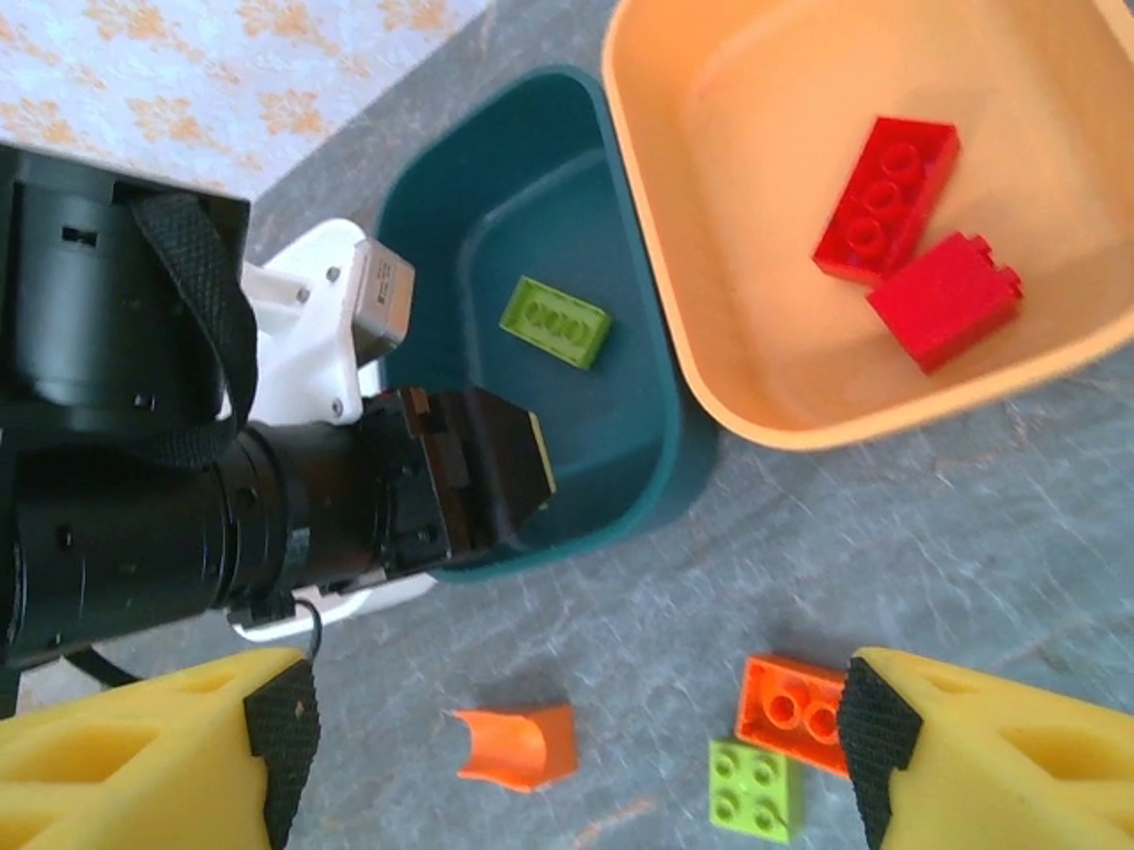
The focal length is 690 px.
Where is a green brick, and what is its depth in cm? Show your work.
Pixel: (564, 326)
Opposite edges: (542, 350), (568, 296)
Apparent size = √((568 - 542)² + (350 - 296)²) = 60 px
True size ≈ 3.2 cm
Depth = focal length · true size / apparent size = 690 · 3.2 / 60 = 36.8 cm
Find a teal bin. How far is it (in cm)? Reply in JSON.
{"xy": [521, 193], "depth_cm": 41.4}
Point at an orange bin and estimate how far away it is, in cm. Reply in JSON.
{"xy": [746, 101], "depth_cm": 34.3}
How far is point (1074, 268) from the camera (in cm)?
25.0
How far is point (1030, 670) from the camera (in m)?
0.240
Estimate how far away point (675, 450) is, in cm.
26.2
